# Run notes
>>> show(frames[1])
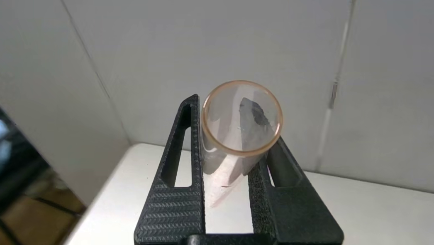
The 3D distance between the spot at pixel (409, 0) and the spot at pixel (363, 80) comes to 0.102 m.
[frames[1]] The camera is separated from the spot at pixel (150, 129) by 0.569 m.
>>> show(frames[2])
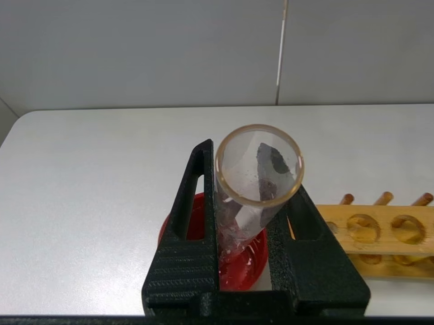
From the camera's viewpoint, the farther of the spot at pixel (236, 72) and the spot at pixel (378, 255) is the spot at pixel (236, 72).
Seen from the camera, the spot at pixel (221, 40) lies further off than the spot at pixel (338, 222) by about 0.107 m.
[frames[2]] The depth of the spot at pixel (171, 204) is 0.337 m.
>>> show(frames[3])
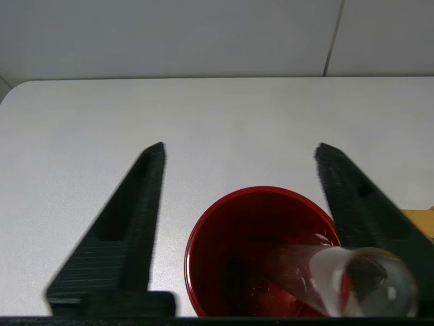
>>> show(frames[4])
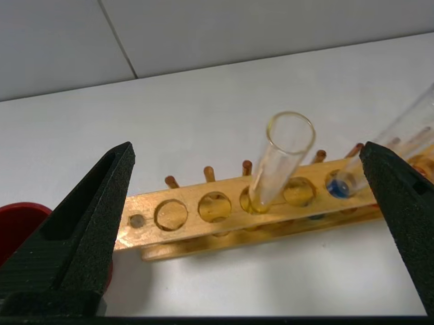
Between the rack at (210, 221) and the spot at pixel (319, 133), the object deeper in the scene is the spot at pixel (319, 133).
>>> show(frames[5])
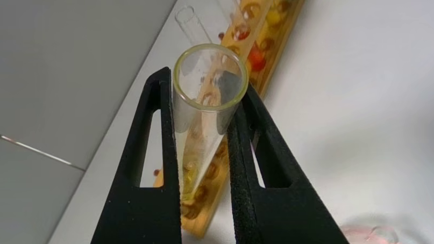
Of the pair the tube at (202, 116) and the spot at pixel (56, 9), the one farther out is the spot at pixel (56, 9).
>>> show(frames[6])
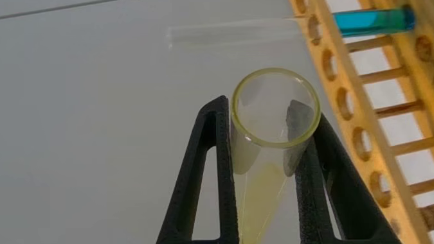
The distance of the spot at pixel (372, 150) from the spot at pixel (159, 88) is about 0.303 m.
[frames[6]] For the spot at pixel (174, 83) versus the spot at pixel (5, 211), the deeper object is the spot at pixel (174, 83).
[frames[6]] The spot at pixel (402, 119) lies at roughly 0.361 m from the camera.
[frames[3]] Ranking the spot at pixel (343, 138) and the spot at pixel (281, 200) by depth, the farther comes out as the spot at pixel (343, 138).
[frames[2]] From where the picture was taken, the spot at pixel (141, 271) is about 0.299 m away.
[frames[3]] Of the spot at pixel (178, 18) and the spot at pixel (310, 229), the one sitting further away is the spot at pixel (178, 18).
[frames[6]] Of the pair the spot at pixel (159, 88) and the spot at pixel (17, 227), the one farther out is the spot at pixel (159, 88).
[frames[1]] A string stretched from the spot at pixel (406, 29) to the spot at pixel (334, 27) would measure 0.071 m.
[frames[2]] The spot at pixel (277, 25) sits 0.304 m from the camera.
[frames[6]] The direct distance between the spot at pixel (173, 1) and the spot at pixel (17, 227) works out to 0.329 m.
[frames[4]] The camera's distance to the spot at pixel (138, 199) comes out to 0.203 m.
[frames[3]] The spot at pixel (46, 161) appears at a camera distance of 0.312 m.
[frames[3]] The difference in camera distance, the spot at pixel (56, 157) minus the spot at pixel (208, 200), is 0.047 m.
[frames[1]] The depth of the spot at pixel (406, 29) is 0.298 m.
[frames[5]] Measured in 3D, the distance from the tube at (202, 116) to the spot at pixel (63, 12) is 0.381 m.
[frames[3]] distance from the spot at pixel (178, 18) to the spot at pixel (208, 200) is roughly 0.178 m
